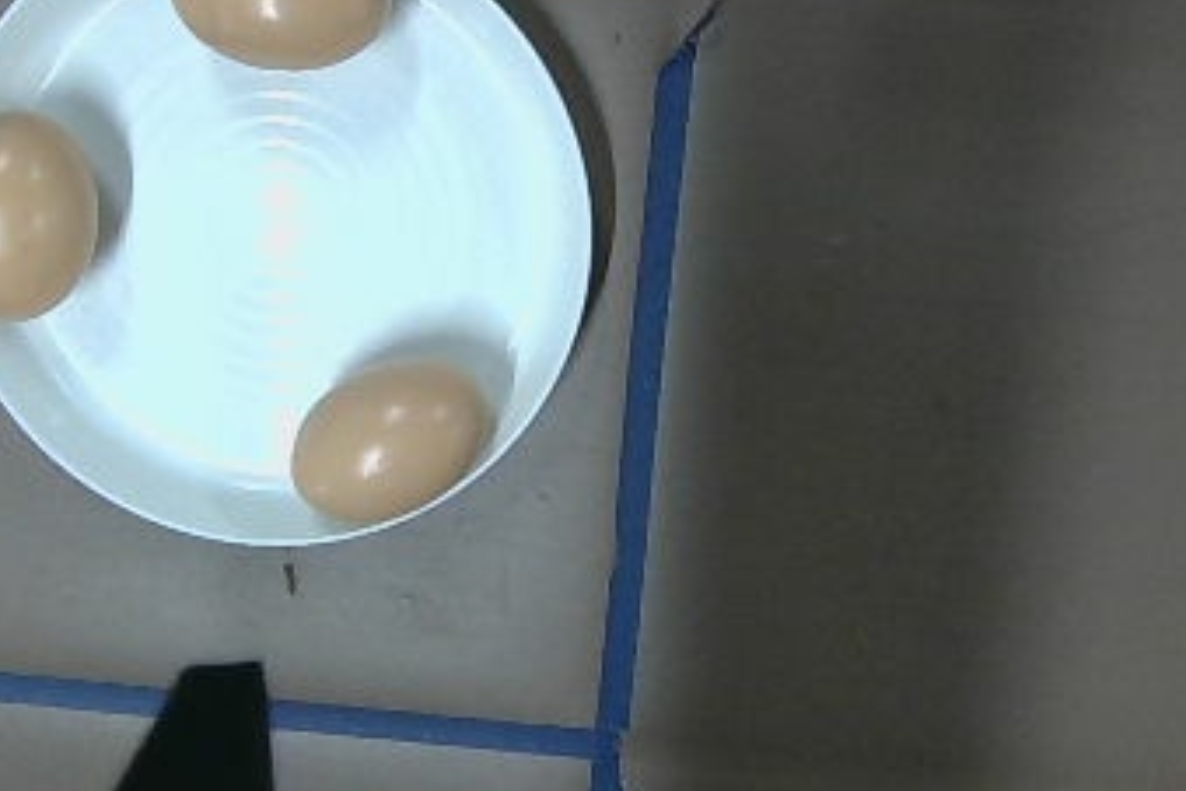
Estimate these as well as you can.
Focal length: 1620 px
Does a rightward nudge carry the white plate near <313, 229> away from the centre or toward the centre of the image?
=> toward the centre
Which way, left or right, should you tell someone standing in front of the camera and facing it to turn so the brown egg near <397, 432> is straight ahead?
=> right
